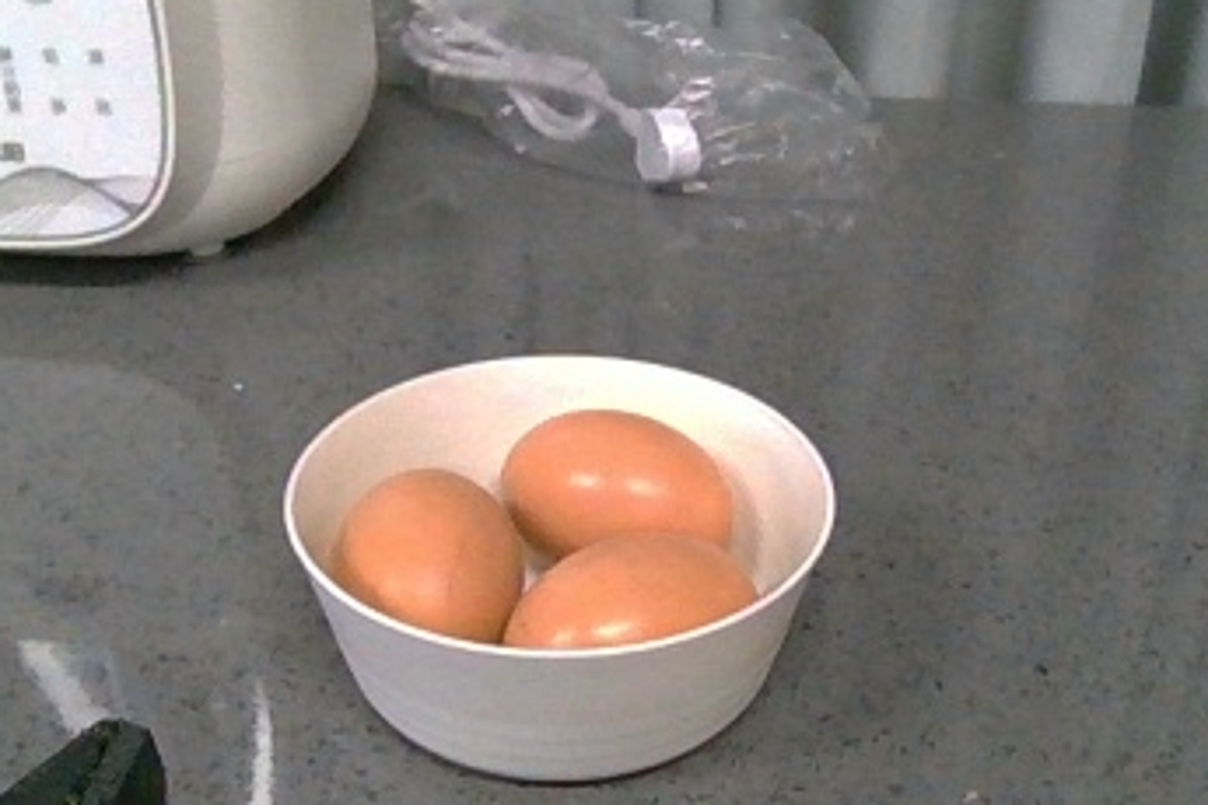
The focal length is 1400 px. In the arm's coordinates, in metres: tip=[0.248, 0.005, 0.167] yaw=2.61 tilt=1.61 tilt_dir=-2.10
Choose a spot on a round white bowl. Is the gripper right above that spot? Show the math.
Round white bowl: pixel (509, 712)
Where the gripper would land: below the image
Error right in the image: about -0.026 m
Error up in the image: about 0.137 m
Image right, in the arm's axes = (cos(yaw), sin(yaw)) = (cos(2.61), sin(2.61)) = (-0.862, 0.507)
Image up, in the arm's axes = (-sin(yaw), cos(yaw)) = (-0.507, -0.862)
Move = error right * image right + error up * image up = -0.026 * (-0.862, 0.507) + 0.137 * (-0.507, -0.862) = (-0.047, -0.131) m
Target = tip + move = (0.248, 0.005) + (-0.047, -0.131) = (0.201, -0.126) m
Distance to move = sqrt((-0.047)^2 + (-0.131)^2) = 0.139 m
Lined up (within 0.02 m)? 0.139 >= 0.02, so no
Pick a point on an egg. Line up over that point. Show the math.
Egg: pixel (425, 544)
Where the gripper would land: below the image
Error right in the image: about -0.044 m
Error up in the image: about 0.171 m
Image right, in the arm's axes = (cos(yaw), sin(yaw)) = (cos(2.61), sin(2.61)) = (-0.862, 0.507)
Image up, in the arm's axes = (-sin(yaw), cos(yaw)) = (-0.507, -0.862)
Move = error right * image right + error up * image up = -0.044 * (-0.862, 0.507) + 0.171 * (-0.507, -0.862) = (-0.049, -0.170) m
Target = tip + move = (0.248, 0.005) + (-0.049, -0.170) = (0.199, -0.165) m
Distance to move = sqrt((-0.049)^2 + (-0.170)^2) = 0.177 m
Lined up before moving (within 0.02 m)? 0.177 >= 0.02, so no
